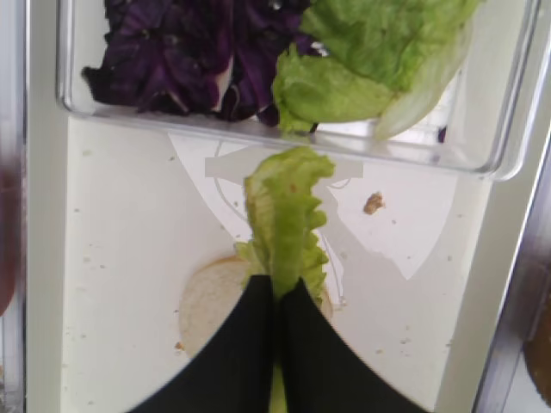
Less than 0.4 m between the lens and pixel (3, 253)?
yes

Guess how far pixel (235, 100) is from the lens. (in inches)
Looks like 8.1 in.

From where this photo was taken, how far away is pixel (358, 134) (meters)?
I'd estimate 0.228 m.

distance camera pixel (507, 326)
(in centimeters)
It's about 25.0 cm away.

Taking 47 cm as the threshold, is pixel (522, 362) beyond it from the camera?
no

